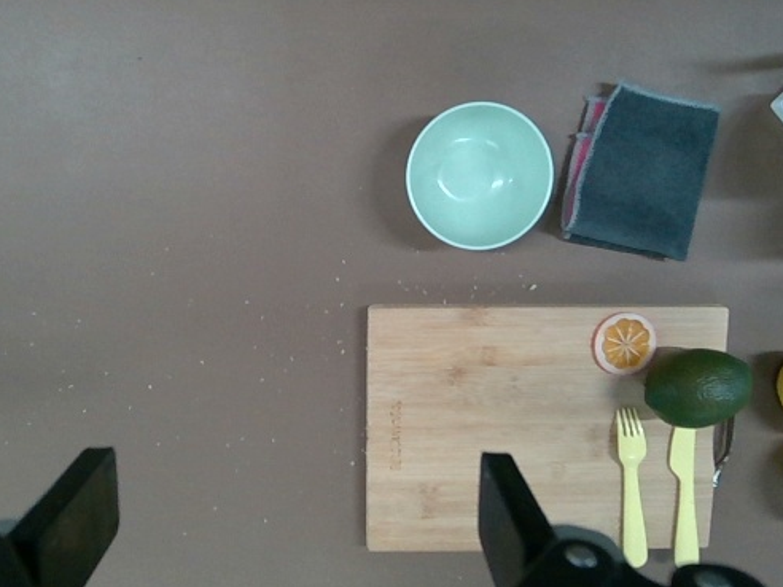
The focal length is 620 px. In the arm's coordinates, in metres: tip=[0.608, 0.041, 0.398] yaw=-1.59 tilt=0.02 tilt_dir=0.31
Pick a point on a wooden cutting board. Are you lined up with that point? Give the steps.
Wooden cutting board: at (465, 382)
Spot straight below the gripper: (331, 265)
Offset right in the picture ≈ 0.120 m
Offset up in the picture ≈ -0.108 m
Picture right, in the arm's axes = (cos(yaw), sin(yaw)) = (cos(-1.59), sin(-1.59)) = (-0.019, -1.000)
Picture up, in the arm's axes = (-sin(yaw), cos(yaw)) = (1.000, -0.019)
Move = offset right · picture right + offset up · picture up = 0.120 · (-0.019, -1.000) + (-0.108) · (1.000, -0.019) = (-0.110, -0.118) m
New position = tip + move = (0.608, 0.041) + (-0.110, -0.118) = (0.498, -0.077) m
Distance to move = √((-0.110)² + (-0.118)²) = 0.161 m
Lined up (within 0.02 m)? 0.161 ≥ 0.02, so no
